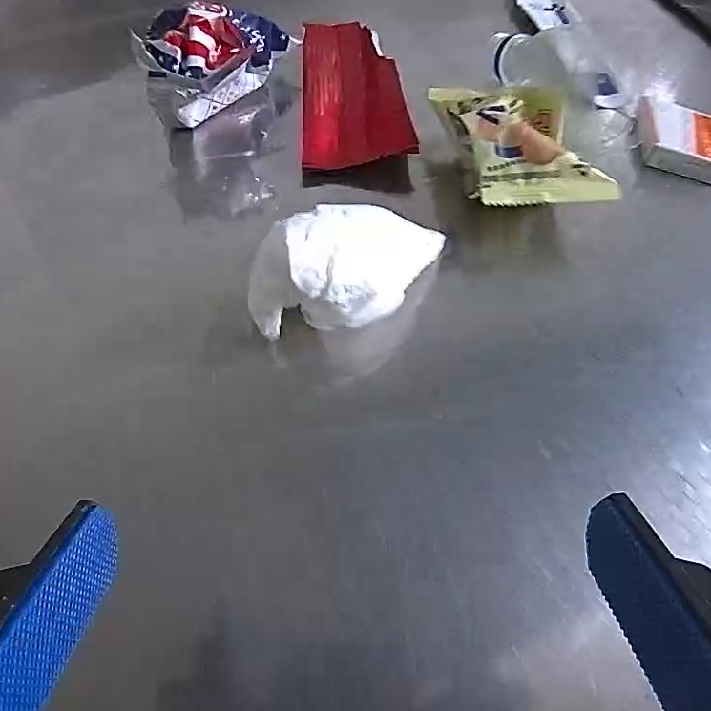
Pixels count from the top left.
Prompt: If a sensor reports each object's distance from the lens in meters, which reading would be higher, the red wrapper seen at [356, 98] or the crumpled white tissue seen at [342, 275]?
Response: The red wrapper.

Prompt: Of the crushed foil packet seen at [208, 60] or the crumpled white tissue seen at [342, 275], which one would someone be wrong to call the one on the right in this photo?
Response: The crushed foil packet.

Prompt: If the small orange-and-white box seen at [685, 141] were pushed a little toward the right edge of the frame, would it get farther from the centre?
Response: Yes.

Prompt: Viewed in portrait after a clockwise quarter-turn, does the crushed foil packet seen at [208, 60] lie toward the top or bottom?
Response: Top.

